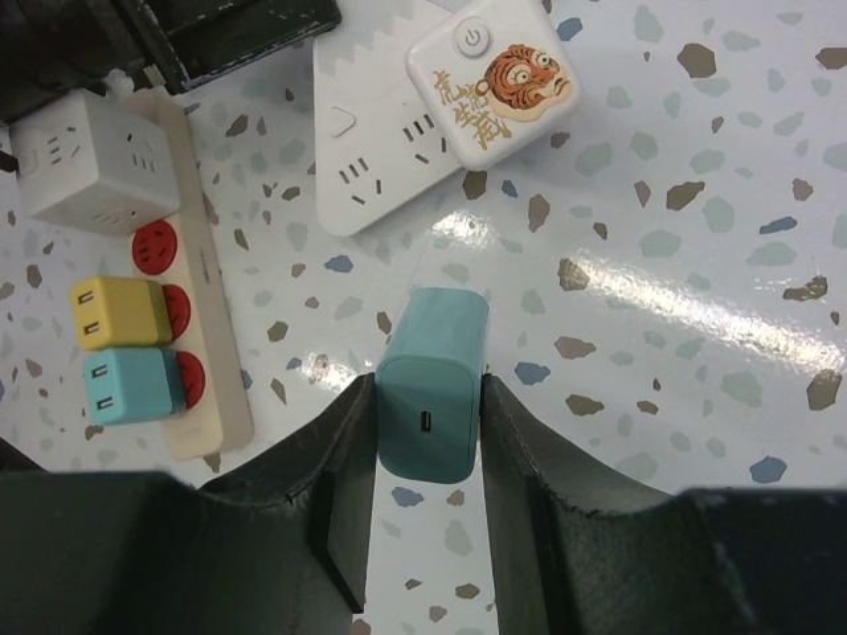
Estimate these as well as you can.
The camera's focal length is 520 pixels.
In a camera coordinate system whose z axis points into the scene, would the white cube adaptor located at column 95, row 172 sit at a higher z than the light blue plug located at column 430, row 369?
Options: no | yes
yes
Suppose a fan blew on the white cube adaptor from the side that faces the centre of the picture. Which way would it get pushed, left or right?
Options: left | right
left
Would the centre of the photo get closer to the white cube adaptor if the white cube adaptor were nudged slightly leftward?
Options: yes | no
no
If you scanned the image starting at its left edge, which would you reach last, the yellow plug located at column 119, row 311 or the light blue plug located at column 430, row 369?
Options: the yellow plug | the light blue plug
the light blue plug
Counting pixel columns from the left edge, does the yellow plug located at column 119, row 311 come after the middle column?
Options: no | yes
no
In a camera coordinate system whose z axis points into the scene, would the light blue plug located at column 430, row 369 sit at a lower z than the white cube adaptor?
Options: no | yes
yes
